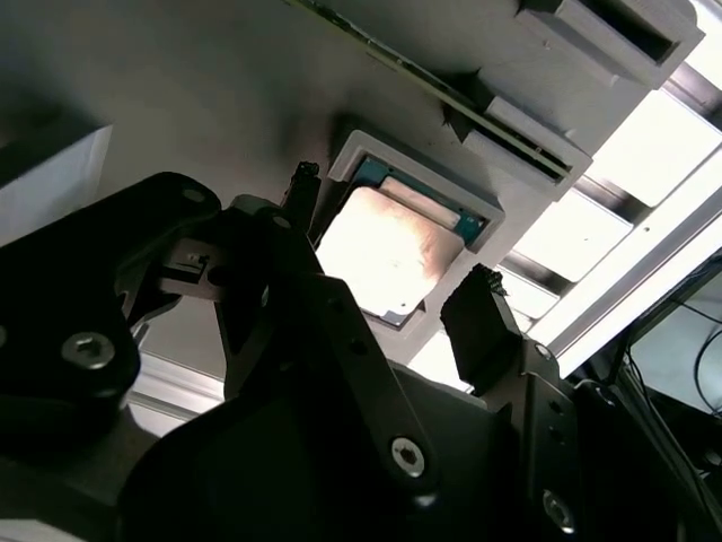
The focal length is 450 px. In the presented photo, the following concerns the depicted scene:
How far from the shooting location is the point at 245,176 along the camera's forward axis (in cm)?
15.2

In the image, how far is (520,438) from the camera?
0.262ft

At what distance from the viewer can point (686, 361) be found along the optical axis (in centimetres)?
120.1

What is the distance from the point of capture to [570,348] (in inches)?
8.07

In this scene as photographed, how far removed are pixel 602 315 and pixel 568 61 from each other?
0.371 feet

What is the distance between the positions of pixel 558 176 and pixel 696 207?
80mm

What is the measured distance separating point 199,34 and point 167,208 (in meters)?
0.064

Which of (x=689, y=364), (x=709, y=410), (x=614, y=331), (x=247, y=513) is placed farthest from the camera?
(x=709, y=410)

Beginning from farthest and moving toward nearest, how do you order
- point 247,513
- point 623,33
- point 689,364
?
point 689,364 > point 623,33 > point 247,513

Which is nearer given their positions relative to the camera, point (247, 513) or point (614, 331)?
point (247, 513)

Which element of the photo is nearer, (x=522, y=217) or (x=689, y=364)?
(x=522, y=217)

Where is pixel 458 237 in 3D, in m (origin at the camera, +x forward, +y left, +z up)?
(0.148, -0.033, 0.010)

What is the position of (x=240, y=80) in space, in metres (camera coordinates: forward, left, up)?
(0.135, 0.036, 0.057)

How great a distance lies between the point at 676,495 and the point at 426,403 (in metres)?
0.048

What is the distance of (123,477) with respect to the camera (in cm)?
5.6

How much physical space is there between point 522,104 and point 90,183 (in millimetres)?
144

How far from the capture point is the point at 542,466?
73 millimetres

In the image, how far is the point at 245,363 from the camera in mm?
97

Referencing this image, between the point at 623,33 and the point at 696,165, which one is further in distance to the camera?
the point at 696,165

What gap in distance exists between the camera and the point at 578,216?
6.57 inches

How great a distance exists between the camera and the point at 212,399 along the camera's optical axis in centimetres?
22.9

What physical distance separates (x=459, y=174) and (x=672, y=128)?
7.3 centimetres

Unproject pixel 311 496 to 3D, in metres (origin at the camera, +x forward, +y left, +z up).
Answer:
(0.060, 0.006, -0.031)
